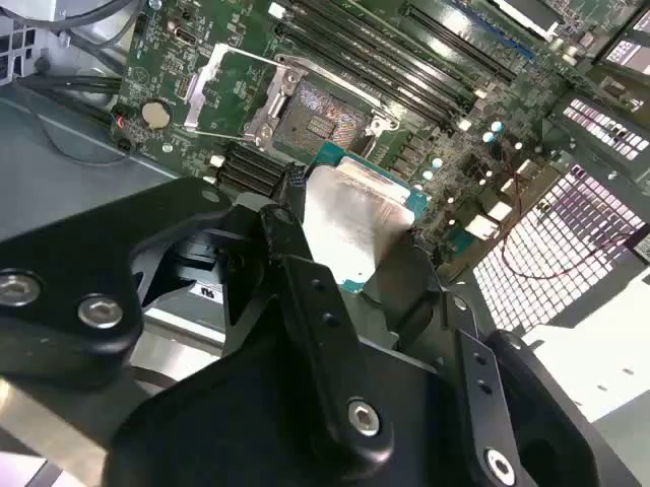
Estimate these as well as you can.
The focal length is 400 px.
| Distance (the cpu cover at (218, 94), the point at (439, 427)) | 28.0 cm |
| the point at (439, 427) depth | 7.6 cm |
| the cpu cover at (218, 94) depth from viewpoint | 29.5 cm |
